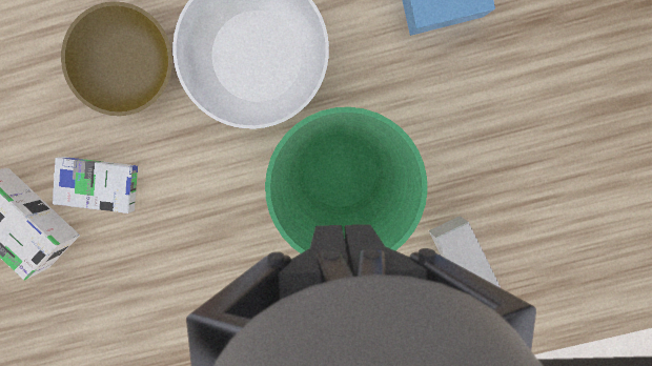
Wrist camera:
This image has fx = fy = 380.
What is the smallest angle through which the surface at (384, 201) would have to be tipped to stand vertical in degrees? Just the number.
9
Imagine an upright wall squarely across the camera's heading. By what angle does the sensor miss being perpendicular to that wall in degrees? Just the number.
9
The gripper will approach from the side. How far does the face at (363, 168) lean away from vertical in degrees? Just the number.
90
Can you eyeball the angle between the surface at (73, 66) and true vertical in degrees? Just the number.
31
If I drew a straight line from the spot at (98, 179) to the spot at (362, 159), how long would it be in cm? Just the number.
20.4
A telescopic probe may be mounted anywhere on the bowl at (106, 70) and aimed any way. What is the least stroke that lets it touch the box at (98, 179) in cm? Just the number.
3.9
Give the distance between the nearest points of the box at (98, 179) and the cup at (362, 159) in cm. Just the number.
12.5
